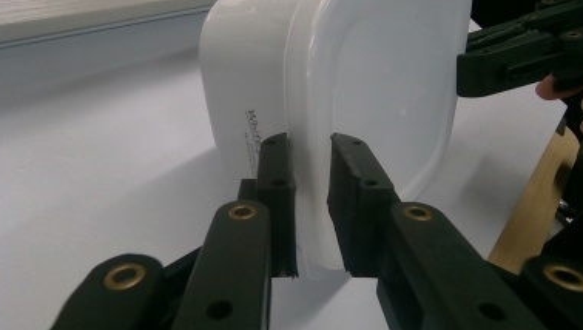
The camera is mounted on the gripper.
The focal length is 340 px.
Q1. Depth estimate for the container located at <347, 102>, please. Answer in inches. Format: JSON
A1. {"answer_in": 5.8}

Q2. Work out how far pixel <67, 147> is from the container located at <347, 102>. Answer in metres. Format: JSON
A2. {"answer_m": 0.133}

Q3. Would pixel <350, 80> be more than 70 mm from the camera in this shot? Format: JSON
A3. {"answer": true}

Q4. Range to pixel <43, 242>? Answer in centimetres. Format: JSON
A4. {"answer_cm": 13.4}

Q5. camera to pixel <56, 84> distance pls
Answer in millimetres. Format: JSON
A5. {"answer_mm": 172}

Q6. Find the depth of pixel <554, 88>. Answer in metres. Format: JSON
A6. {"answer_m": 0.186}

